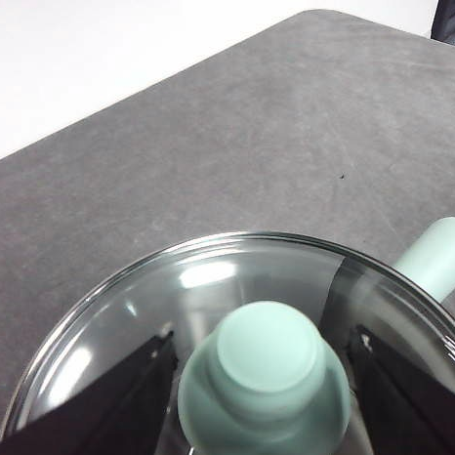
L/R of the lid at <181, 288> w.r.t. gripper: left
